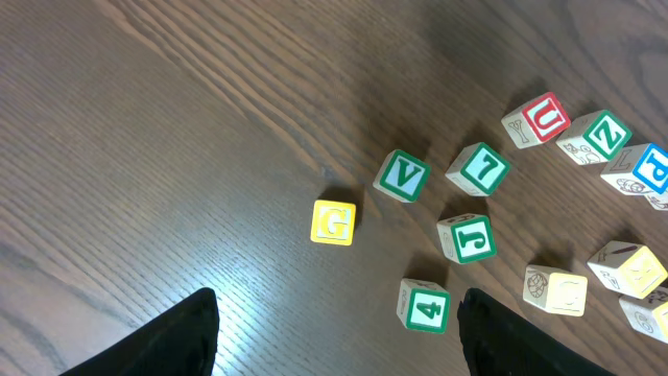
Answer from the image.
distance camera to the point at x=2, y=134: 26.6 cm
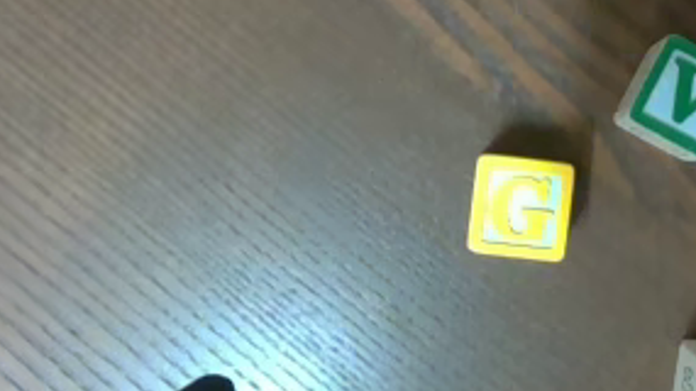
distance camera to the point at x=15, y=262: 30.0 cm
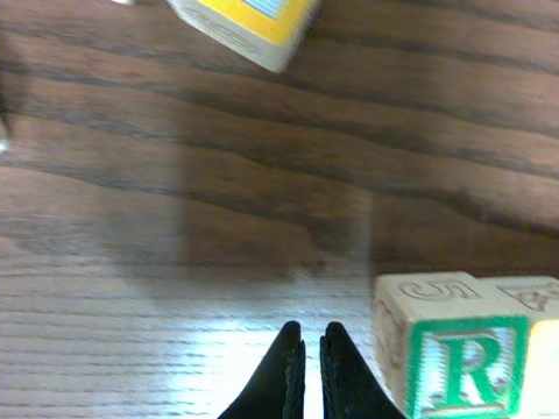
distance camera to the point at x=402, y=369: 8.8 cm
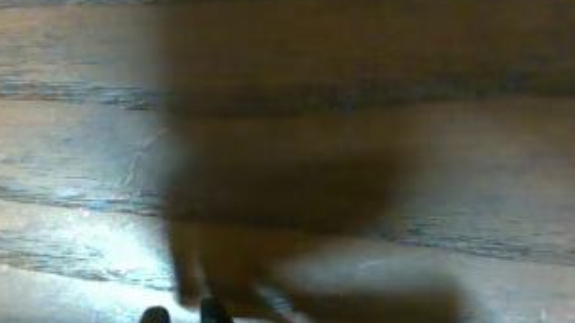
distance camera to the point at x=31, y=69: 9.1 cm
